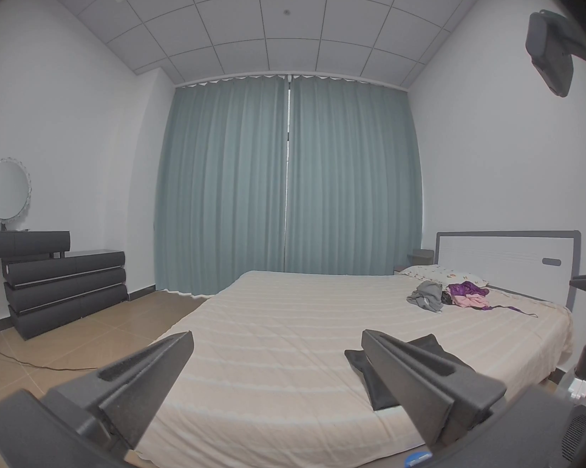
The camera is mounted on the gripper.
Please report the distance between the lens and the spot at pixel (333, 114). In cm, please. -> 203.8 cm.
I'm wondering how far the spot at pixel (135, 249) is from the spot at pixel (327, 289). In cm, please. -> 205.3 cm.
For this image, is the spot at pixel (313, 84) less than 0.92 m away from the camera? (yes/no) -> No.
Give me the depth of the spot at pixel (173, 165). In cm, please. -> 197.6 cm.
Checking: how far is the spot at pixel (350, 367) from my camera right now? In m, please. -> 0.398 m.
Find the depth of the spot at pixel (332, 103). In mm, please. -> 2044 mm.
